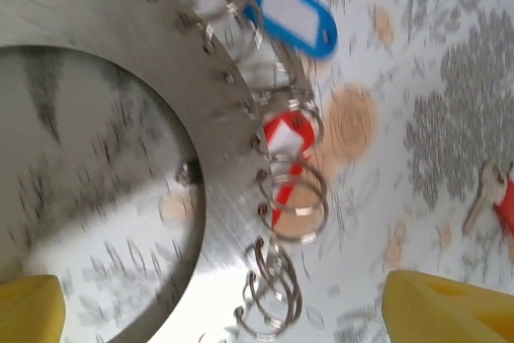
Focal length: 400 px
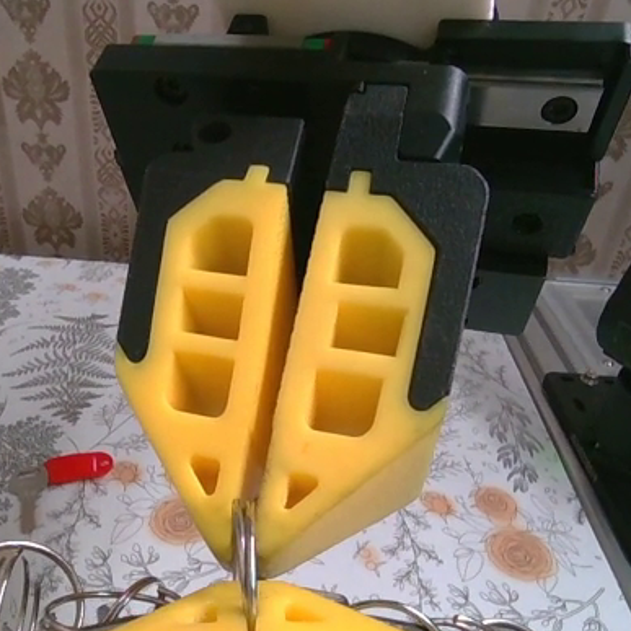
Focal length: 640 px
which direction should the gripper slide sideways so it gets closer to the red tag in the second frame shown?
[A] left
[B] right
A

